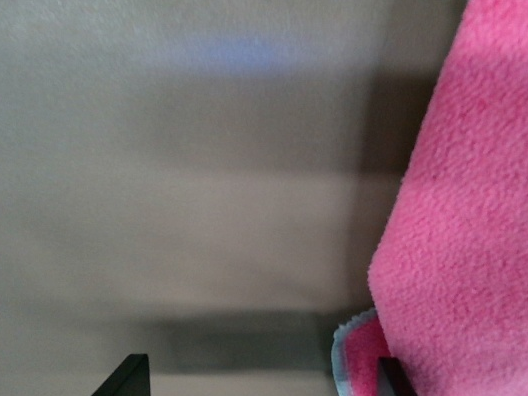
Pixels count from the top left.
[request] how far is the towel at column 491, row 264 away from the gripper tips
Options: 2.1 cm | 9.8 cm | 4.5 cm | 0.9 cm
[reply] 9.8 cm
